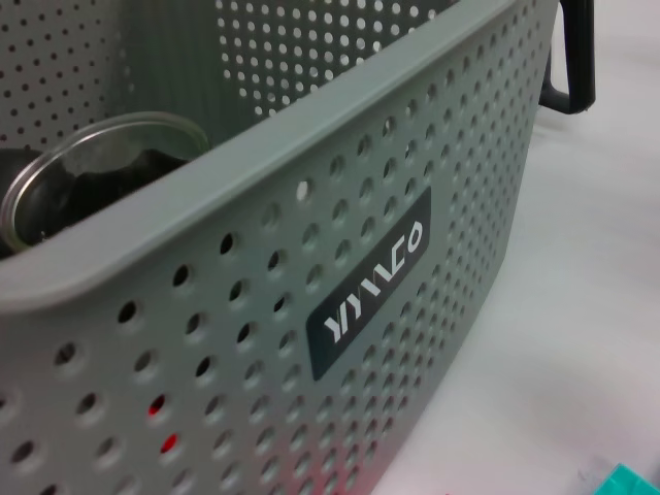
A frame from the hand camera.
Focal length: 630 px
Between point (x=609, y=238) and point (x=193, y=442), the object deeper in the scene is point (x=609, y=238).
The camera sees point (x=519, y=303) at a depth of 29.9 centimeters.
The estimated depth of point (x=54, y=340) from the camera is 8.1 centimeters.
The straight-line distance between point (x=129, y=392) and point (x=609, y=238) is 30.6 centimeters.
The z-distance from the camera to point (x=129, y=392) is 9.6 centimeters.
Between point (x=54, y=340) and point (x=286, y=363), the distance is 5.8 centimeters.
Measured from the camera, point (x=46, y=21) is 32.3 centimeters away.
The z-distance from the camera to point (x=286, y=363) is 13.1 centimeters.
